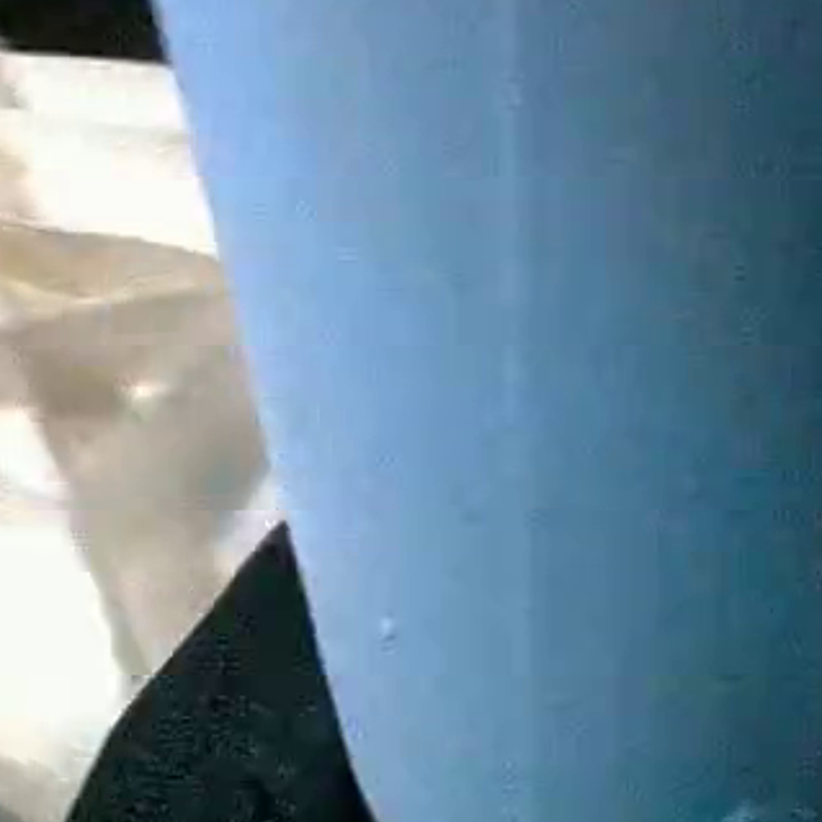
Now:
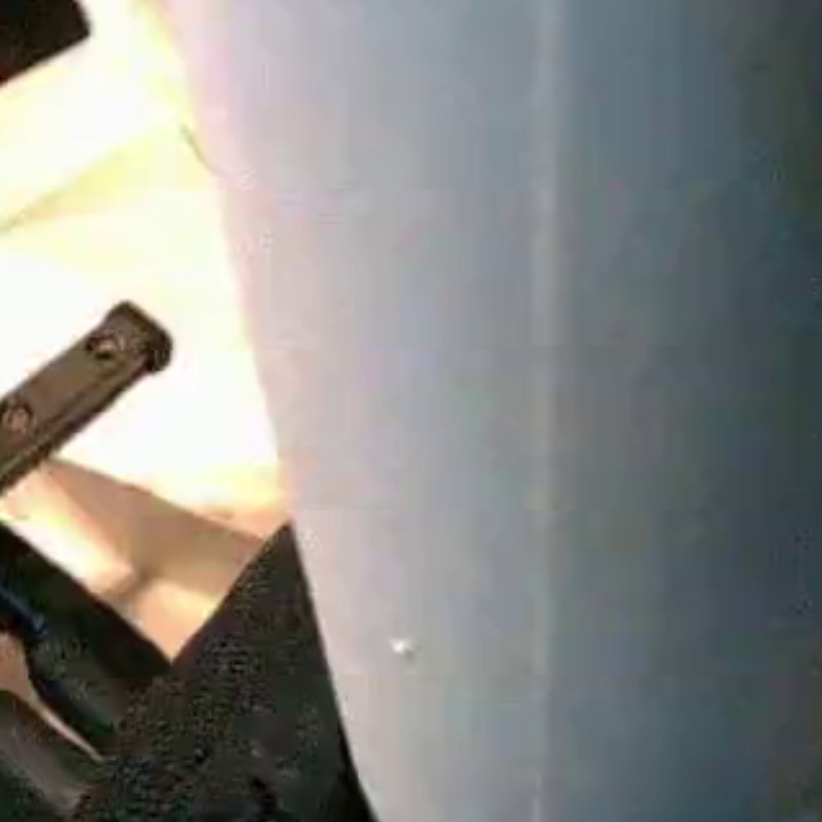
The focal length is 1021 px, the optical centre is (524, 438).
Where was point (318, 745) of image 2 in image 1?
on the gripper
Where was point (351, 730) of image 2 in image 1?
on the gripper
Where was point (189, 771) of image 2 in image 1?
on the gripper
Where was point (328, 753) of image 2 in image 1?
on the gripper
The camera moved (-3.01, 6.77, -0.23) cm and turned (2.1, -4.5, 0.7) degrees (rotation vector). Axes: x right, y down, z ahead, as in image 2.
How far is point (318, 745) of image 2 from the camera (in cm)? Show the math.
Match in image 1: it moves with the camera, so can't triangulate
Depth by eye ≈ 7.5 cm
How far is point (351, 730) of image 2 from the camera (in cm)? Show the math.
Match in image 1: it moves with the camera, so can't triangulate
Depth by eye ≈ 7.3 cm
